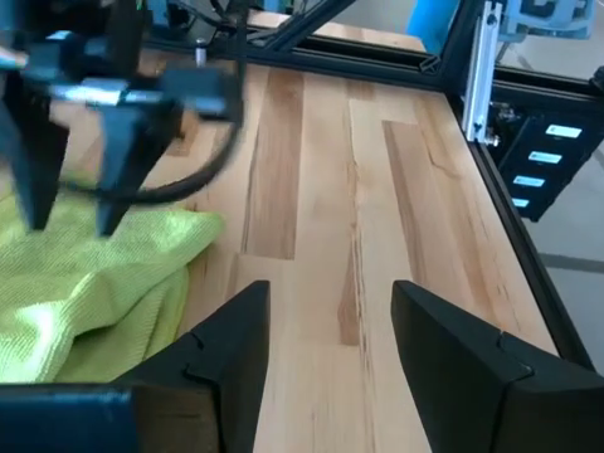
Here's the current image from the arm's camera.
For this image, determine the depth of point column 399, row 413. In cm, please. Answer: 23.4
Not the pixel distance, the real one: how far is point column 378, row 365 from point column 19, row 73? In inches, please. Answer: 9.9
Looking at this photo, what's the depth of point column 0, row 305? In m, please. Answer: 0.228
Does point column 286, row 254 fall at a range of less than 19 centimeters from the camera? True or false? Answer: False.
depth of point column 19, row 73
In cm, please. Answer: 19.5
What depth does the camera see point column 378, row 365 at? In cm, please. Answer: 25.3
